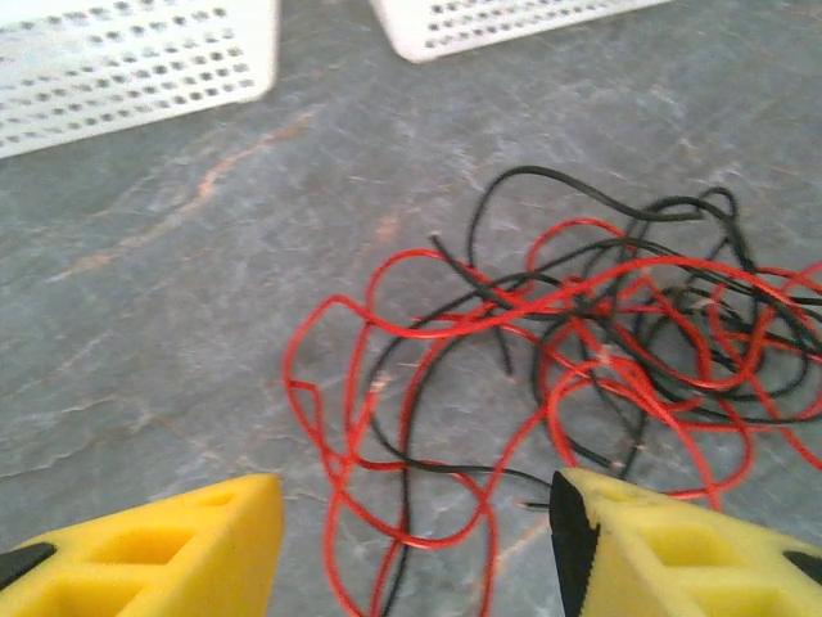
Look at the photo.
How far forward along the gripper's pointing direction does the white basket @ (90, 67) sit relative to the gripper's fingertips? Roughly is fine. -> Around 8 inches.
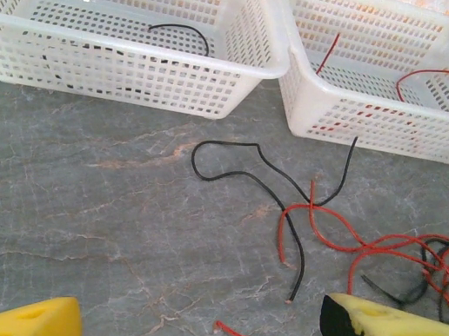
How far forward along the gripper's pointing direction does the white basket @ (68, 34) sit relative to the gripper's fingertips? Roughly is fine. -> Around 10 inches.
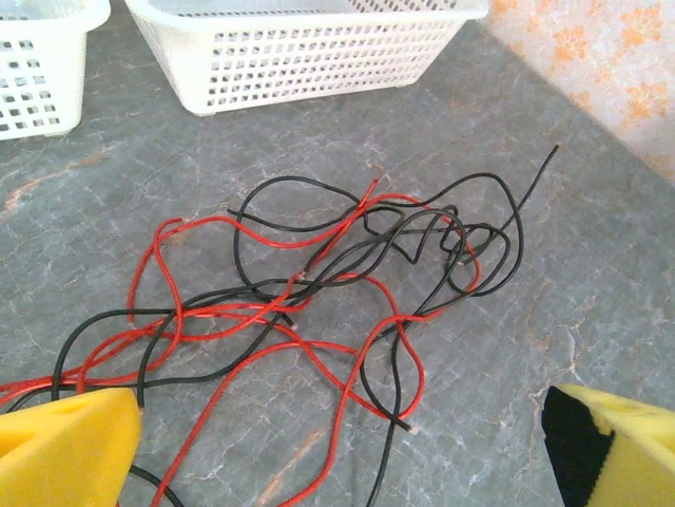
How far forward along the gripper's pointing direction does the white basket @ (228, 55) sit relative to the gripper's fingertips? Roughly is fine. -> Around 11 inches.
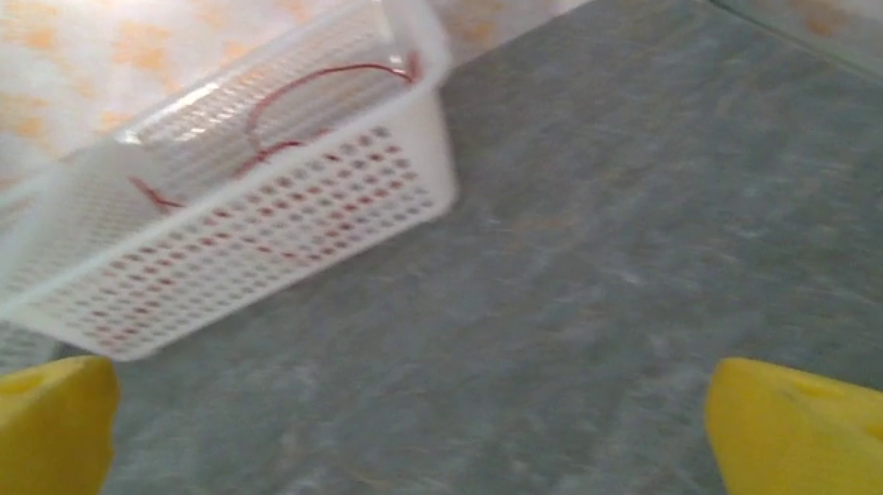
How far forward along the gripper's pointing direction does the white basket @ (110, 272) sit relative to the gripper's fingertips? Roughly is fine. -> Around 8 inches.
